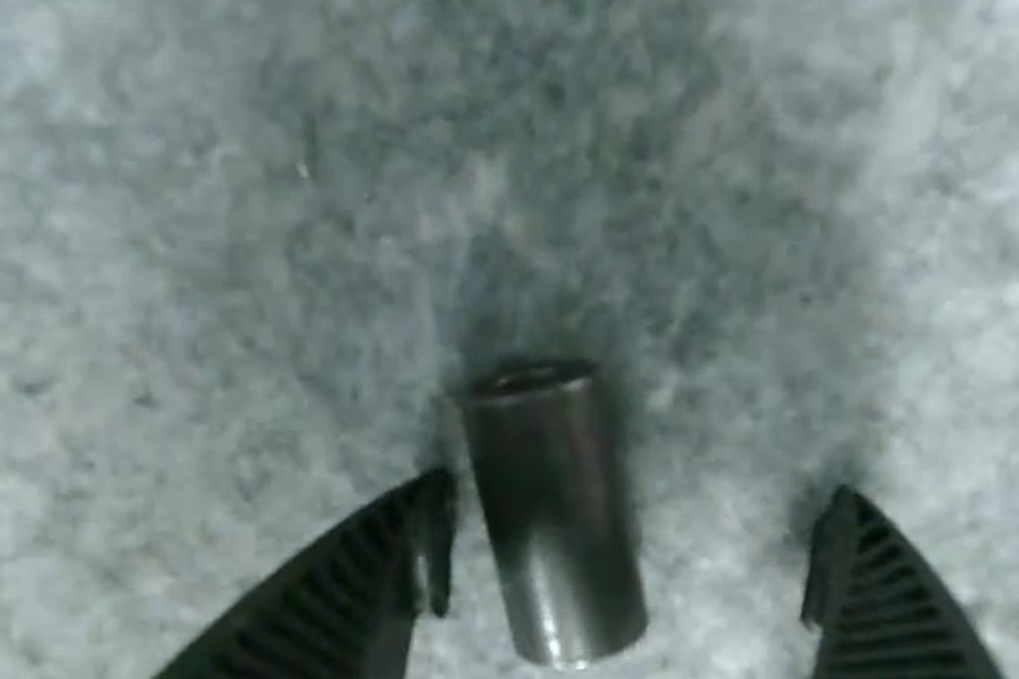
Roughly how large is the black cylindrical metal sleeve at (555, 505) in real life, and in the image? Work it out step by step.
Actual size ≈ 3.7 cm
Endpoints: (523, 366), (591, 660)
Size in the image = √((591 - 523)² + (660 - 366)²) = 302 px
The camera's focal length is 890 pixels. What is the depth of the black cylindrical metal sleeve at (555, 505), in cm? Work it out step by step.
Distance from the camera = focal length · actual size / size in the image = 890 · 3.7 / 302 = 10.9 cm
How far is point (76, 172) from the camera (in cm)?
10.9
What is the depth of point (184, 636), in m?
0.121
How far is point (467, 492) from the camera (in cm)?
11.9
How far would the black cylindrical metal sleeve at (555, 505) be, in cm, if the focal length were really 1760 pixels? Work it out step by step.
Distance from the camera = focal length · actual size / size in the image = 1760 · 3.7 / 302 = 21.6 cm
